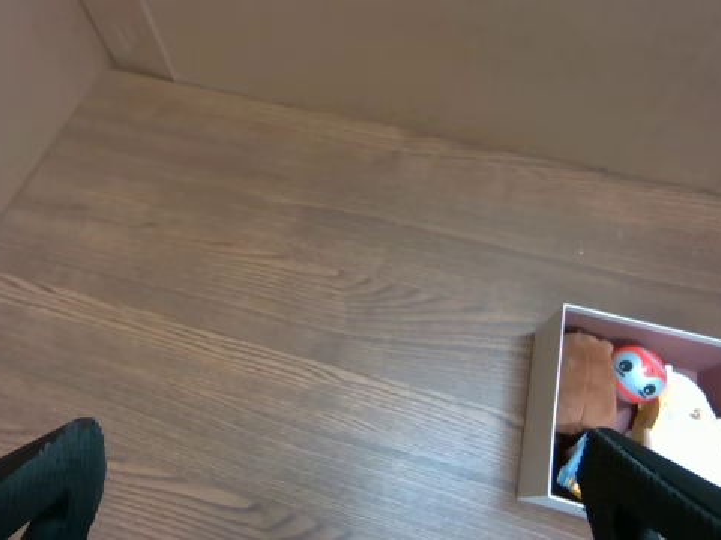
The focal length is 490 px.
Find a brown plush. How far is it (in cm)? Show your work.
Position in the image: (586, 384)
Endpoints: (585, 429), (592, 336)
Apparent span = √((592 - 585)² + (429 - 336)²) = 93 px
True span ≈ 9.3 cm
Depth = focal length · true span / apparent span = 490 · 9.3 / 93 = 49.0 cm
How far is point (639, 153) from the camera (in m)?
0.65
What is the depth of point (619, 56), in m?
0.54
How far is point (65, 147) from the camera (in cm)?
71.3
